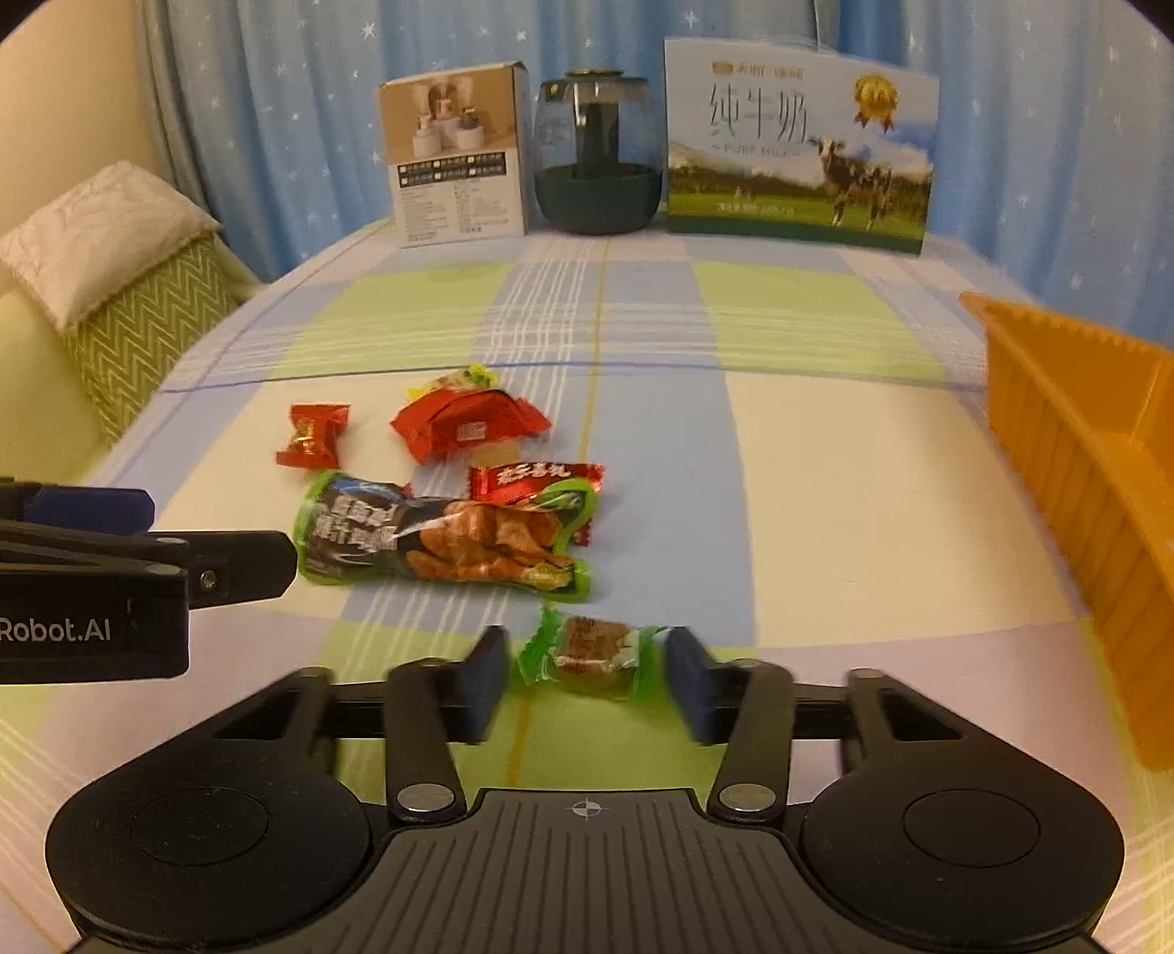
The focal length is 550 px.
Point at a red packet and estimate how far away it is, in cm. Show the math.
Position in the image: (507, 485)
Edge pixels: (469, 488), (603, 475)
Apparent size = √((603 − 469)² + (488 − 475)²) = 135 px
Actual size ≈ 5.3 cm
Distance from the camera = focal length × actual size / apparent size = 550 × 5.3 / 135 = 21.6 cm
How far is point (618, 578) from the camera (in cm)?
19.4
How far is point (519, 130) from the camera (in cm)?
43.1
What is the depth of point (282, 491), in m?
0.241
